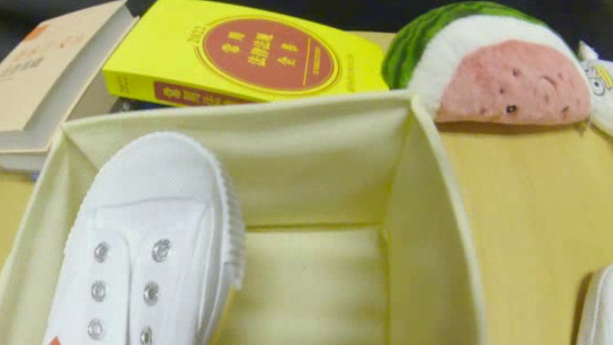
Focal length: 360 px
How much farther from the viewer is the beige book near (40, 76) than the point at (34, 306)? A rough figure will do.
Subtracting the depth of the point at (34, 306) from that of the beige book near (40, 76) gives 159 mm.
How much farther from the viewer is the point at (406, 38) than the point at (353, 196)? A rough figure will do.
Subtracting the depth of the point at (353, 196) from that of the point at (406, 38) gives 82 mm.
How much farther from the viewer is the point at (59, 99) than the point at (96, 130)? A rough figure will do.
Subtracting the depth of the point at (96, 130) from that of the point at (59, 99) gives 108 mm.
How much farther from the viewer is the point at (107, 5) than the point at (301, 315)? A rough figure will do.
Subtracting the depth of the point at (301, 315) from that of the point at (107, 5) gives 135 mm.
